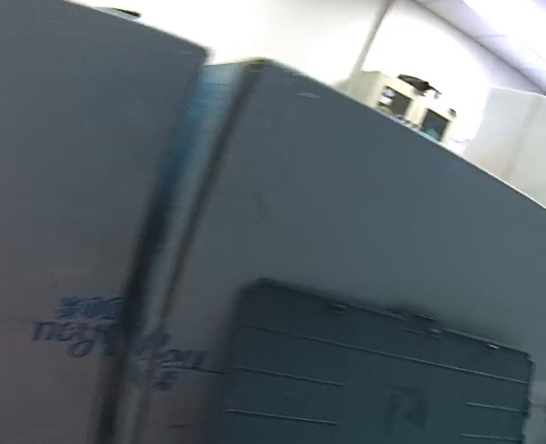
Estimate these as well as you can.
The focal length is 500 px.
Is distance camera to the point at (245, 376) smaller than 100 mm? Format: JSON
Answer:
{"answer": false}
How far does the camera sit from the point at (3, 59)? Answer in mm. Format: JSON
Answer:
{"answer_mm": 177}
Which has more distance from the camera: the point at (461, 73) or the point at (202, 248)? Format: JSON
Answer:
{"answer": "point at (461, 73)"}
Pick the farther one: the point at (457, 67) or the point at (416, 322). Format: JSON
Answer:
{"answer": "point at (457, 67)"}
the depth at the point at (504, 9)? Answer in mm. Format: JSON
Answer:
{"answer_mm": 3206}
